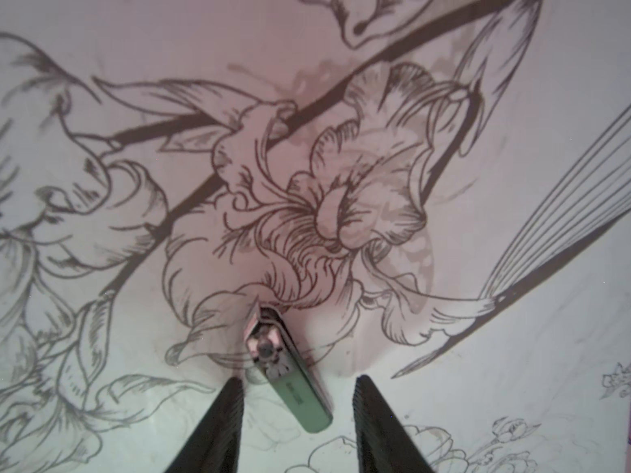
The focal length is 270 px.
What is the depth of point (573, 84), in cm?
8.2
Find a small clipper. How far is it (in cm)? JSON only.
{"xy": [279, 362], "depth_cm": 8.6}
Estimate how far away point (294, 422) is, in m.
0.10
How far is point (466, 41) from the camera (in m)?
0.07
